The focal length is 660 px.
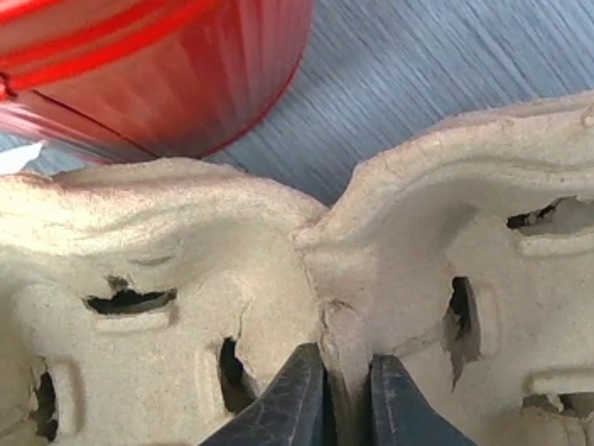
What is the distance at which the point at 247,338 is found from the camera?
166 mm

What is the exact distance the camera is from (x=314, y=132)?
213 mm

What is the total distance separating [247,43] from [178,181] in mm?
42

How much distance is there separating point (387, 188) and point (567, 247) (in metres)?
0.055

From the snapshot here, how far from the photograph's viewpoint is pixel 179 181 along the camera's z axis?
14.3 cm

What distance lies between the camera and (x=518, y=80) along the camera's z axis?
0.215 metres

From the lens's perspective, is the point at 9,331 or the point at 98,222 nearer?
the point at 98,222

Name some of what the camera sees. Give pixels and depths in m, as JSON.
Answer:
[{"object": "red holder", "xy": [103, 21], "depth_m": 0.070}, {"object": "two-well pulp cup carrier", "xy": [576, 291], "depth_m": 0.156}]

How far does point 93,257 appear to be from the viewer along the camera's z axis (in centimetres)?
13.9

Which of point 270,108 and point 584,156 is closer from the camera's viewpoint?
point 584,156

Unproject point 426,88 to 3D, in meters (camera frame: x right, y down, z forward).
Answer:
(0.042, -0.043, 0.214)

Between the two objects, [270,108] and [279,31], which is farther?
[270,108]

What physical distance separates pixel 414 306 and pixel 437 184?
0.113 feet

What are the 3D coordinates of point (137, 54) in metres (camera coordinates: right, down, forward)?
(-0.018, -0.019, 0.082)

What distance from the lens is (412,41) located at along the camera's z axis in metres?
0.213

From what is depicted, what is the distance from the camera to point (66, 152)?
0.206 m

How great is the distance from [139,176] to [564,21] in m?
0.150

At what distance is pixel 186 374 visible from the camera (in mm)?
170
